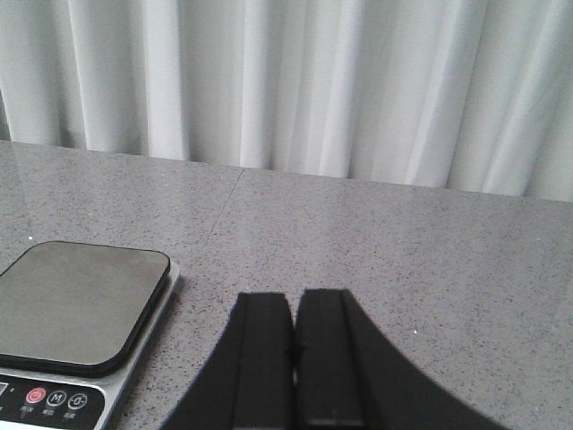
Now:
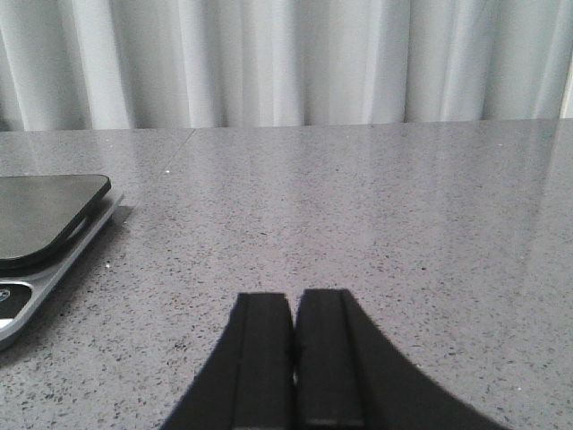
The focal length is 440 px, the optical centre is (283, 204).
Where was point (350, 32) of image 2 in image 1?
[406, 97]
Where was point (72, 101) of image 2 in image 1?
[132, 125]
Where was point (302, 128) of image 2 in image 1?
[345, 182]
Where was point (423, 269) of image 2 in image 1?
hidden
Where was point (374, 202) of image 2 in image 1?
[406, 306]
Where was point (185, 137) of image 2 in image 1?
[234, 180]
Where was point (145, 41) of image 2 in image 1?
[207, 81]
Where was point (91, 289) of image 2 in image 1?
[149, 386]
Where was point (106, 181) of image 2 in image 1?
[167, 263]
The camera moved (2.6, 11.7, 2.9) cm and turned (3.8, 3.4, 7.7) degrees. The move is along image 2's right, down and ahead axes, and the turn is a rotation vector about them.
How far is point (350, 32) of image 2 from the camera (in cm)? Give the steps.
Same point in image 1: (406, 97)
Lens distortion: small
Without the rotation = (406, 97) rotated by (-3.8, -3.4, -7.7) degrees = (364, 115)
Disparity in y = 115 - 32 = 83 px
Pixels from centre = 115 - 204 = -89 px
Depth = (focal length * move down - pixels from centre * move ahead) / disparity = (440 * 11.7 - (-89) * 2.9) / 83 = (5148 - (-258.1)) / 83 = 5406.1 / 83 = 65.1 cm
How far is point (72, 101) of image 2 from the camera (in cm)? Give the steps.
Same point in image 1: (132, 125)
Lens distortion: small
Without the rotation = (132, 125) rotated by (-3.8, -3.4, -7.7) degrees = (96, 176)
Disparity in y = 176 - 101 = 75 px
Pixels from centre = 176 - 204 = -28 px
Depth = (focal length * move down - pixels from centre * move ahead) / disparity = (440 * 11.7 - (-28) * 2.9) / 75 = (5148 - (-81.2)) / 75 = 5229.2 / 75 = 69.7 cm
